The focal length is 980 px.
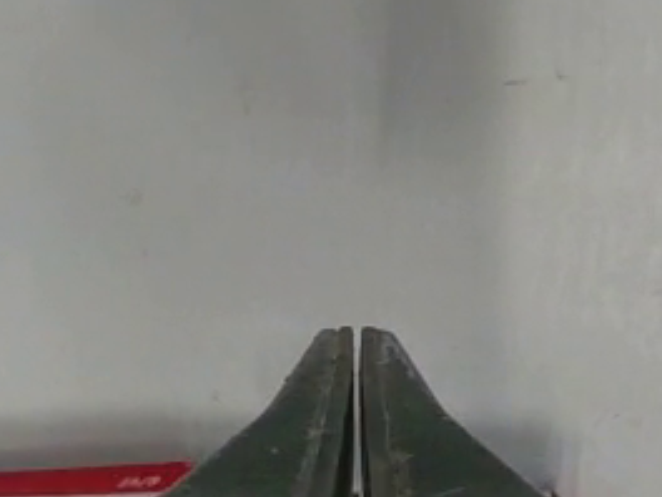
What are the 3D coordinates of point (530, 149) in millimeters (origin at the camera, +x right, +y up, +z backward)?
(33, 16, -161)

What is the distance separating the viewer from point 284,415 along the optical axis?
0.350 ft

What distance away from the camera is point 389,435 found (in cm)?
10.0

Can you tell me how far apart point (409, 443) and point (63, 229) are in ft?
0.343

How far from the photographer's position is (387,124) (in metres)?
0.164

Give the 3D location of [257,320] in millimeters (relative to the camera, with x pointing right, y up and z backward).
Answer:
(-13, -13, -180)

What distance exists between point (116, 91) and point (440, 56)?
57 millimetres

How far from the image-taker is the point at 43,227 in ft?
0.600

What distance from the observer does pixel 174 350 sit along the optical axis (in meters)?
0.185

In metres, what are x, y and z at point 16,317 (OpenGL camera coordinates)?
(-0.060, -0.013, -0.190)

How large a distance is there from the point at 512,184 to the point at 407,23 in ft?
0.104

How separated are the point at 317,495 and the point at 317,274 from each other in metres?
0.089

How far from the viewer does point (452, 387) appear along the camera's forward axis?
17.6 centimetres

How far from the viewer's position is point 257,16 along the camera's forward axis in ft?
0.535

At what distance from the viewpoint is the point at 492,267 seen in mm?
168

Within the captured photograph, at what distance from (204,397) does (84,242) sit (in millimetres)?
37

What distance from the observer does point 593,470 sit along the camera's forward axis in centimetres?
17.6

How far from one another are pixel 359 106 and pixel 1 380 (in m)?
0.091
